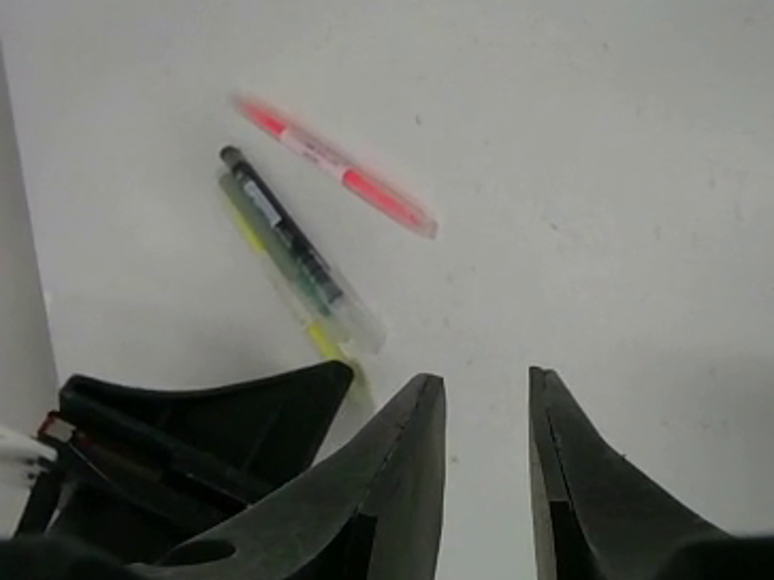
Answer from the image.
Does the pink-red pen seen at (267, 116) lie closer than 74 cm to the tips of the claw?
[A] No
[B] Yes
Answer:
B
